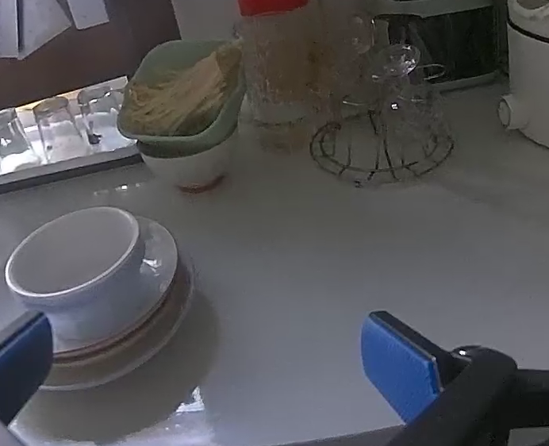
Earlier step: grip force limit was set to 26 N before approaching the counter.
Q1. How far from the camera would you say the surface at column 456, row 78 is?
A1. Approximately 754mm.

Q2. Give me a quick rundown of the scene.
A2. A shiny light grey counter with a bowl sitting on a stack of plates at the left. Behind it are some upturned glasses, a green basket resting in another bowl, a clear container with a red top and a wire rack holding glassware. Part of a white appliance shows at the top right, and the middle of the counter is mostly clear.

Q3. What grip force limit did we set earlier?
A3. 26 N

Q4. how far away is the surface at column 410, row 275 from the white bowl at column 75, row 263
A4. Approximately 294mm.

Q5. Seen from the camera, which is farther off, the surface at column 211, row 278 or the surface at column 24, row 167?
A5. The surface at column 24, row 167.

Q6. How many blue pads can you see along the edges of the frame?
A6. Two

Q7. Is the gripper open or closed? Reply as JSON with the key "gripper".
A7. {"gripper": "open"}

Q8. What's the camera's distance to the surface at column 512, row 345?
A8. Approximately 416mm.

